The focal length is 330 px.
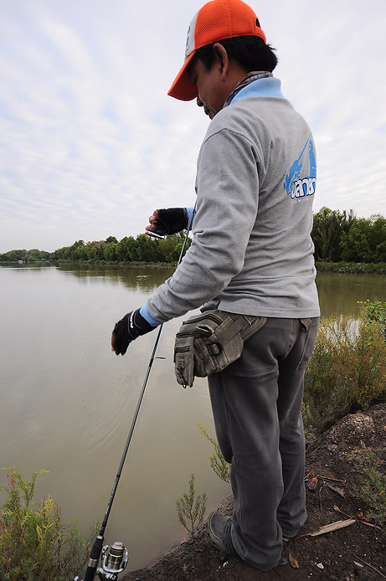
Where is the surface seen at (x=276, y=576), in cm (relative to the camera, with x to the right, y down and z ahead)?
(40, 137, 145)

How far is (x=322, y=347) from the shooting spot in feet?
12.0

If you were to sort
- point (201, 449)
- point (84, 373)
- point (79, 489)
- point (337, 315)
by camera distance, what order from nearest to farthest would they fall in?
point (79, 489) < point (201, 449) < point (84, 373) < point (337, 315)

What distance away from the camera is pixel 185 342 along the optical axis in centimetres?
127

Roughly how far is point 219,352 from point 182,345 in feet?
0.49

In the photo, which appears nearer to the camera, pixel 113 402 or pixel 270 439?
pixel 270 439

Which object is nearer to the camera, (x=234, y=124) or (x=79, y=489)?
(x=234, y=124)

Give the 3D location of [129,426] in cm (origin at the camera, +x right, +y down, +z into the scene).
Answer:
(-78, 169, 398)

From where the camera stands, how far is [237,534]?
4.95ft

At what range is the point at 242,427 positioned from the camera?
129cm

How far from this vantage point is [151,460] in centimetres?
325

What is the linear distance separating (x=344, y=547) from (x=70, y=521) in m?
2.02

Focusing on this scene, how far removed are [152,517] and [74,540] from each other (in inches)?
25.0

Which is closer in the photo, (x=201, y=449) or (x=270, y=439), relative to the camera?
(x=270, y=439)

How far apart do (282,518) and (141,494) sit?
1554 mm

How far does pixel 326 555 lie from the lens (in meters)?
1.55

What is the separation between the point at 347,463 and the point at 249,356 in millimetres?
1639

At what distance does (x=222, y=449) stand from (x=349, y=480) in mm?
1190

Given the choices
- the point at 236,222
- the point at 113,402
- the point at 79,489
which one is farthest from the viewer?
the point at 113,402

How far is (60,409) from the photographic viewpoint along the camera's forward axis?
447 cm

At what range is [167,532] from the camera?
7.75ft

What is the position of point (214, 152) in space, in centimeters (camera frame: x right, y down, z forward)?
(8, -48, 121)

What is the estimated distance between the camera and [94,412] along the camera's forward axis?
4.40 meters
